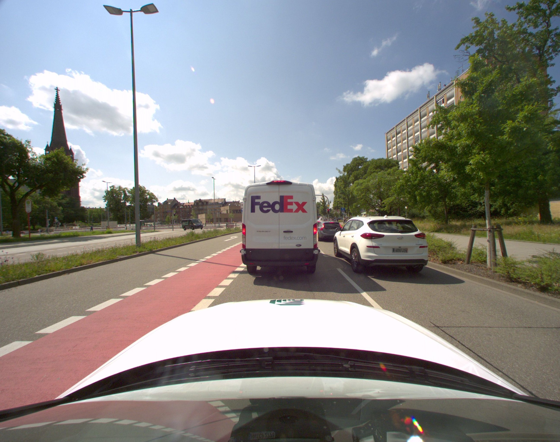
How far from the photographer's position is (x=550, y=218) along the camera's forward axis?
17.6m

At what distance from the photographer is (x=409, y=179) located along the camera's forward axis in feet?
55.5

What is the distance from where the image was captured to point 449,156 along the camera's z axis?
6029 millimetres

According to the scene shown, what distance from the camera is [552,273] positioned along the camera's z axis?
3.95 meters

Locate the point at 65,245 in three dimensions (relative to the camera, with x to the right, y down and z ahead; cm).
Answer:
(-1781, 203, 1709)

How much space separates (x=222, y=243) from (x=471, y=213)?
96.0ft

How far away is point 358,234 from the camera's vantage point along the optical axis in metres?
5.96

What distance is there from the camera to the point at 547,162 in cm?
1190

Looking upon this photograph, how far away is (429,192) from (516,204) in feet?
44.4

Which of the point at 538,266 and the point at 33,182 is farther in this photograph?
the point at 33,182

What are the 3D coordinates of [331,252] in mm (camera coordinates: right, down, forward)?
(2221, 1509, 9825)

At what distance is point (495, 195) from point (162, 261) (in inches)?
832

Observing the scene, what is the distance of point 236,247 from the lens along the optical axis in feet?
39.3

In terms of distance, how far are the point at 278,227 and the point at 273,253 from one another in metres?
0.67

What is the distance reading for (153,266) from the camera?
23.3ft

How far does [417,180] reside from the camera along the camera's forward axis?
16.0m

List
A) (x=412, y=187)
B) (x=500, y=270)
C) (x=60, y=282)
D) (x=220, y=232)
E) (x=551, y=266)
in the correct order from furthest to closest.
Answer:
(x=220, y=232) > (x=412, y=187) > (x=60, y=282) > (x=500, y=270) > (x=551, y=266)

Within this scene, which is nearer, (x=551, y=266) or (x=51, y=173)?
(x=551, y=266)

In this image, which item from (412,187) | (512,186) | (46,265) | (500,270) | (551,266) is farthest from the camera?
(412,187)

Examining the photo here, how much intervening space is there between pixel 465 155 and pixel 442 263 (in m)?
3.27

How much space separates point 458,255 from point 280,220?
5.97 m

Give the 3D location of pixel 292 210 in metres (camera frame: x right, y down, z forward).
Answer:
(0.21, -0.22, 5.31)

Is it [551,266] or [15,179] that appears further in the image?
[15,179]
